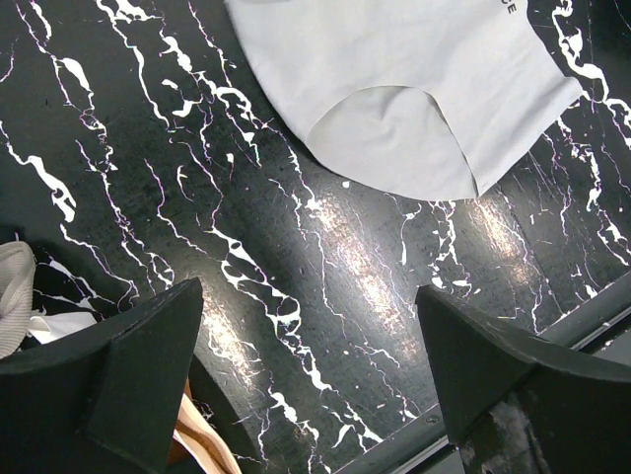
Estimate the camera's range to the ribbed grey cloth seen at (16,256). [cm]
25 cm
How far past the fingertips, in the pointing direction, is the underwear seen at (417,98) in cm?
20 cm
side-to-side offset of the underwear seen at (417,98) from fingertips
[cm]
8 cm right
How much left-right adjustment before the fingers are lined up with the ribbed grey cloth seen at (16,256) in cm?
20 cm left
